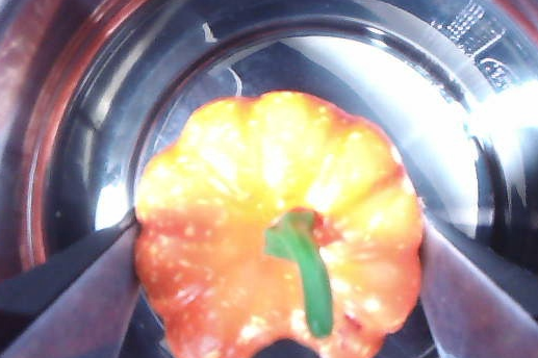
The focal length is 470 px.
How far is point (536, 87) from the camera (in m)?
0.156
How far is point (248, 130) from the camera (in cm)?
11.2
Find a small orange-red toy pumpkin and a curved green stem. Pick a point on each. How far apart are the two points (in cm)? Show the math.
Small orange-red toy pumpkin: pixel (277, 223), depth ≈ 10.3 cm
Curved green stem: pixel (305, 271), depth ≈ 9.1 cm
Offset in the image plane ≈ 0.9 cm
Depth offset = 10.3 − 9.1 = 1.2 cm
Distance = √(offset in the image plane² + depth offset²) = √(0.9² + 1.2²) = 1.5 cm
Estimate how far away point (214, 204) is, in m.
0.110
